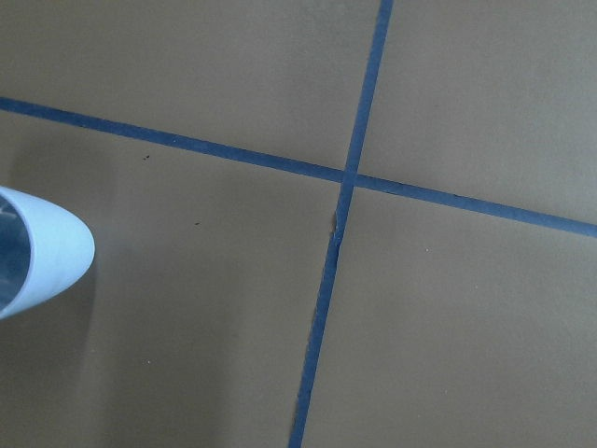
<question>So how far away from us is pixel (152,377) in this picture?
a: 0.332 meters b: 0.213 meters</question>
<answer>a</answer>
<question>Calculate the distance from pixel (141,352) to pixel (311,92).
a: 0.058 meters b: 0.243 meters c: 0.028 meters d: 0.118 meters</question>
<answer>b</answer>
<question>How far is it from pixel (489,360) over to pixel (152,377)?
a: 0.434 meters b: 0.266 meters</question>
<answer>b</answer>
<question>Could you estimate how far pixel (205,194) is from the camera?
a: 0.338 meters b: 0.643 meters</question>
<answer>a</answer>
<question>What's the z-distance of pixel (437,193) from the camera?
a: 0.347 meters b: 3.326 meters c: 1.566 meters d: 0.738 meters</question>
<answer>a</answer>
